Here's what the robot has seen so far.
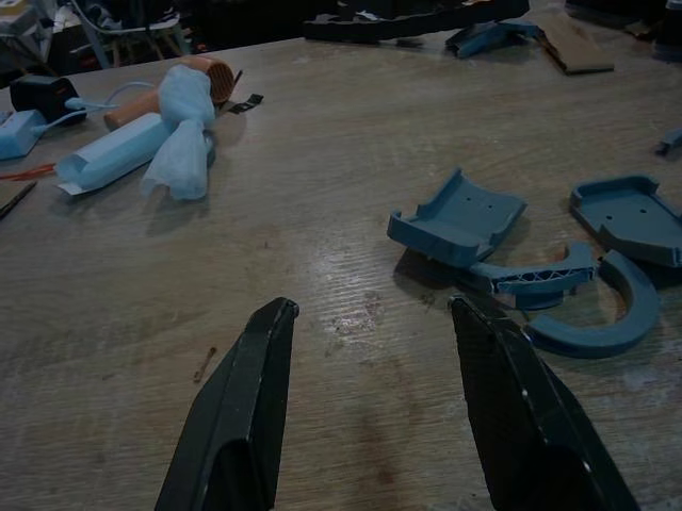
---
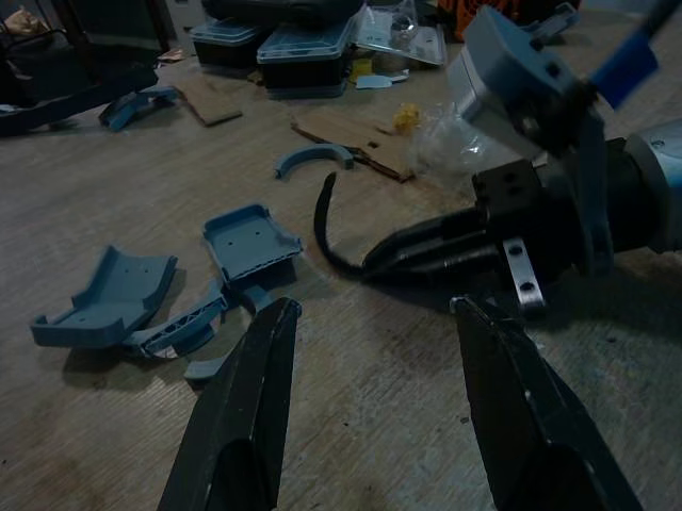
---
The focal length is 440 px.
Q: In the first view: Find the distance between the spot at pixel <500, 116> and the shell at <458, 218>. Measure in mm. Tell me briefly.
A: Looks like 142 millimetres.
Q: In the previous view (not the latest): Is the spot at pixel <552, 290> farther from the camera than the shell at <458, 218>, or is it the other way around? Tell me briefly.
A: Farther: the shell at <458, 218>
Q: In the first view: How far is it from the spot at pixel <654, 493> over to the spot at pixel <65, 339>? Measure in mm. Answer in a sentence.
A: It comes to 262 millimetres.
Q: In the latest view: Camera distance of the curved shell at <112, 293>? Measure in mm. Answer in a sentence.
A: It's roughly 263 millimetres from the lens.
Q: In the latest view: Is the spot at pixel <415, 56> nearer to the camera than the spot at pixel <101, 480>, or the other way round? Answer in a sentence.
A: The spot at pixel <101, 480> is nearer the lens.
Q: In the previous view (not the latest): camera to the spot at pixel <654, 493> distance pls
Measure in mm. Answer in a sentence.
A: It's about 142 millimetres away.
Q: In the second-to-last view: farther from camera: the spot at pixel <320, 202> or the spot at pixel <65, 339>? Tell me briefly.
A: The spot at pixel <320, 202>, I'd say.
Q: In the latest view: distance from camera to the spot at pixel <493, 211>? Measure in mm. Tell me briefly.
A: Approximately 208 millimetres.
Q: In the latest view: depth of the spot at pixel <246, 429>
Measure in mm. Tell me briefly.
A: Looks like 67 millimetres.
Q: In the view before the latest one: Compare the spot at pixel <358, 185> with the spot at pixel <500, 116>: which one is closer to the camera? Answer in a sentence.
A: The spot at pixel <358, 185> is nearer the lens.
